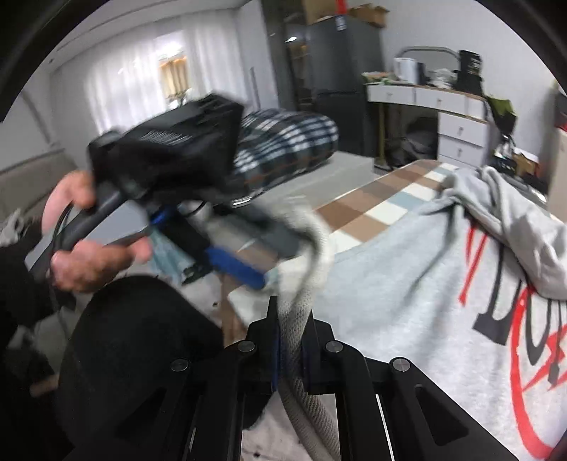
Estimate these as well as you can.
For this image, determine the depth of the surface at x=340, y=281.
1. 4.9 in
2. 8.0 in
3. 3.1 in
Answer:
2
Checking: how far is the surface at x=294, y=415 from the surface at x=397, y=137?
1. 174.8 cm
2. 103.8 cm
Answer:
1
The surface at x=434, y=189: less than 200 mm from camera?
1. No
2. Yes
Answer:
1
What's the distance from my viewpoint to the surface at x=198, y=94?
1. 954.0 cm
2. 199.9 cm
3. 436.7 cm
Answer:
2
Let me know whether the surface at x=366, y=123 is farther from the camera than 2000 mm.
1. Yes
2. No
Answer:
2
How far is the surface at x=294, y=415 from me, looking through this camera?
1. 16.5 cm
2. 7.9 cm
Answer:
2
